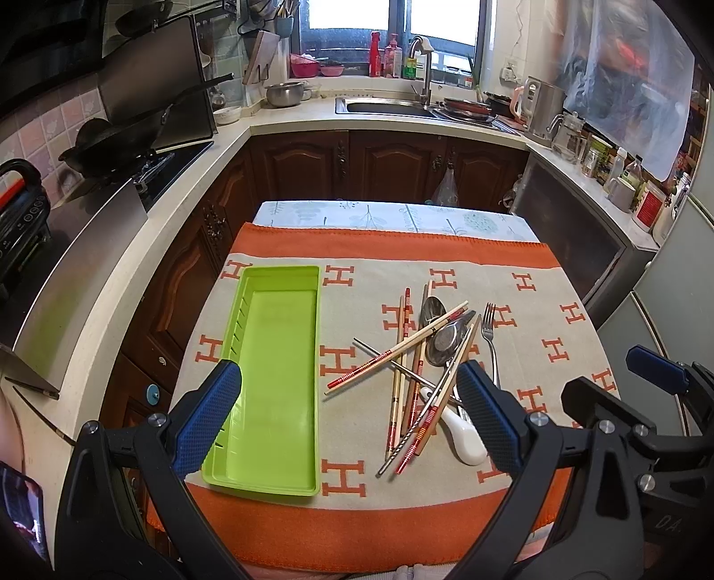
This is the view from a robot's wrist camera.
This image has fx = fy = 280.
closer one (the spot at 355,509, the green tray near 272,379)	the spot at 355,509
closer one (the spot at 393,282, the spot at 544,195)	the spot at 393,282
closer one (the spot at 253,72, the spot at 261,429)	the spot at 261,429
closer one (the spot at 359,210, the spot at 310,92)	the spot at 359,210
